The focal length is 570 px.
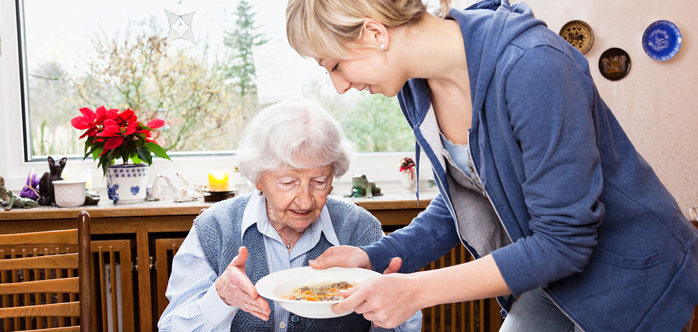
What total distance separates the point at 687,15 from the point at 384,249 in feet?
6.79

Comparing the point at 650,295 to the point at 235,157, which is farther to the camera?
the point at 235,157

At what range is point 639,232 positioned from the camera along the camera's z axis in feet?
3.47

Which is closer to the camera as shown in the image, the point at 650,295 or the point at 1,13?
the point at 650,295

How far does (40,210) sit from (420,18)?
184 centimetres

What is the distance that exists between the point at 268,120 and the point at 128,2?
1631 millimetres

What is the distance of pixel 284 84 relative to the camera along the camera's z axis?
2.93 meters

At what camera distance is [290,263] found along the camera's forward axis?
1.66 m

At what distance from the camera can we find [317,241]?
5.49ft

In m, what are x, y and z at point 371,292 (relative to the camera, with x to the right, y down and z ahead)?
(0.04, 0.23, 1.04)

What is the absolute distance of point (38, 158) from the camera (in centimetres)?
279

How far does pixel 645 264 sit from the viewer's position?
1054mm

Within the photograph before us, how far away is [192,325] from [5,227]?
129 cm

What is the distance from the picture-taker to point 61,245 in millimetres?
2204

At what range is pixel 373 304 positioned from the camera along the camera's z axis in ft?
3.42

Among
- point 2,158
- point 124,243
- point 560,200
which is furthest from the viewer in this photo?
point 2,158

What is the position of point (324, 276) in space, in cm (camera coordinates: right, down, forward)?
(-6, 27, 141)

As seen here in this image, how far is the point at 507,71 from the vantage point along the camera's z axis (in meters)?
0.97

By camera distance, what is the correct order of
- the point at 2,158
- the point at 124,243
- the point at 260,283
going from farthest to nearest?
the point at 2,158 → the point at 124,243 → the point at 260,283

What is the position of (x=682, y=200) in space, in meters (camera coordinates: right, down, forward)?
(1.58, 0.16, 2.69)

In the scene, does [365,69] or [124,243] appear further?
[124,243]

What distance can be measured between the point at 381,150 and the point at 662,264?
2010 millimetres

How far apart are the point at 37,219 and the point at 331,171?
1.36 metres
